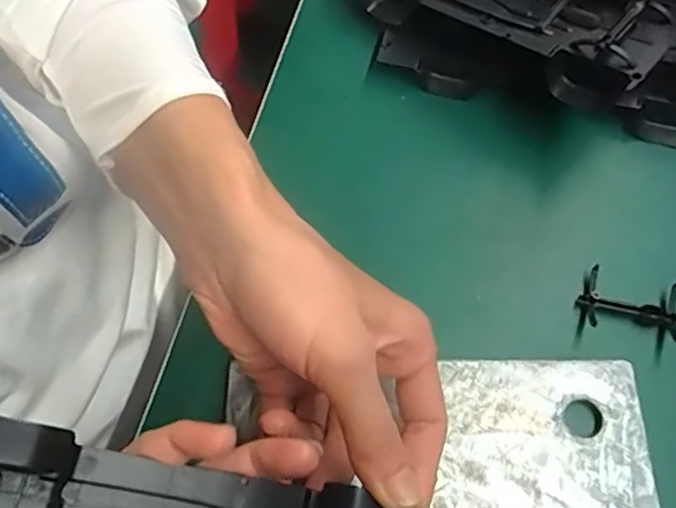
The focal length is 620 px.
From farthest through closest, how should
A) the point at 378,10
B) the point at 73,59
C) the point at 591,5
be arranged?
the point at 378,10 > the point at 591,5 > the point at 73,59

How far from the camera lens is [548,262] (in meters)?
0.337

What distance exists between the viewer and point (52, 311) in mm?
332

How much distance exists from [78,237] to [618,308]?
11.56 inches

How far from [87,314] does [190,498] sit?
0.566 feet

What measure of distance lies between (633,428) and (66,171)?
292 mm

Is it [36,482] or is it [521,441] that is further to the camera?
[521,441]

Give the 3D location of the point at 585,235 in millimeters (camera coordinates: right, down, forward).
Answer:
(136, -10, 343)

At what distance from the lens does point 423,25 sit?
363mm

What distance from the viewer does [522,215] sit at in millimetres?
348

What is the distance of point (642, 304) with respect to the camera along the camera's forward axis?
32.1cm

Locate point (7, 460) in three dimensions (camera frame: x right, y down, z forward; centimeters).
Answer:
(-10.1, 6.3, 19.0)

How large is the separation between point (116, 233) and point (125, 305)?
0.044 m

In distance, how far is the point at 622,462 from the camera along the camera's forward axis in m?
0.287

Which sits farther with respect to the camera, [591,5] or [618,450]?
[591,5]

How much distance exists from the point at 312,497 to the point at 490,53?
0.251 metres

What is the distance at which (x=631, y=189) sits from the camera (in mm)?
357

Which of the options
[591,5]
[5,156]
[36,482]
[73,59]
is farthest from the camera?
[591,5]

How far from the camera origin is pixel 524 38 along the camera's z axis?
0.331 m

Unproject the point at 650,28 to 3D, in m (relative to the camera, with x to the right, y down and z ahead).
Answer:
(0.162, -0.117, 0.324)

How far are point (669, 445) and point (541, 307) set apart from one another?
0.090 m

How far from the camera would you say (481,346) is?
12.21 inches

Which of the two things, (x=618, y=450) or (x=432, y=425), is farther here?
(x=618, y=450)
